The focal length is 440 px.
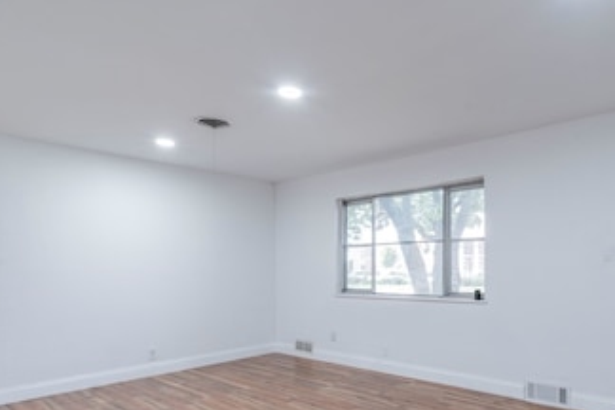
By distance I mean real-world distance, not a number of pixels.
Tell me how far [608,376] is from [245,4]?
350 centimetres

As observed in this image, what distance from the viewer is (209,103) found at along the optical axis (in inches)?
150

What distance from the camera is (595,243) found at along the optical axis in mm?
3199

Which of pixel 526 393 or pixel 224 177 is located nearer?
pixel 526 393

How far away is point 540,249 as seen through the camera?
3574 millimetres

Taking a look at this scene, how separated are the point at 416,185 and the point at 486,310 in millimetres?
1606

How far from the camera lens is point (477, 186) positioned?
4.35 metres

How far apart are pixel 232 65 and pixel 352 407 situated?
110 inches

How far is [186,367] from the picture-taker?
569cm

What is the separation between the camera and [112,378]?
5.18m

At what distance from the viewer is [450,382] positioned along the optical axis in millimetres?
4113

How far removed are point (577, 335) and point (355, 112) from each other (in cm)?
260

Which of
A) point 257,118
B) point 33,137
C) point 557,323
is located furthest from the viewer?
point 33,137

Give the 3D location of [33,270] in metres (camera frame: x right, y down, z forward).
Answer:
(-2.51, 0.71, 5.02)

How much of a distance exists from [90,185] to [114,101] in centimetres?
183

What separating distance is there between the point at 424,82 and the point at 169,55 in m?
1.55

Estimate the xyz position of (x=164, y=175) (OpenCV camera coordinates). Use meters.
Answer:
(-1.56, -0.27, 5.95)

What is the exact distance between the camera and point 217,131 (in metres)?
4.55

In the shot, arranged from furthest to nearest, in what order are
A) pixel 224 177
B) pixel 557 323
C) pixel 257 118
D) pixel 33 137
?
pixel 224 177 → pixel 33 137 → pixel 257 118 → pixel 557 323

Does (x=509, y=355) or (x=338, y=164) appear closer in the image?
(x=509, y=355)

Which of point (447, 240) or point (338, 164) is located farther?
point (338, 164)

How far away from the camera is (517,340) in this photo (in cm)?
361

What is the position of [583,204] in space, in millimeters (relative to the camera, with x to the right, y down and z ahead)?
(2319, -30, 3341)
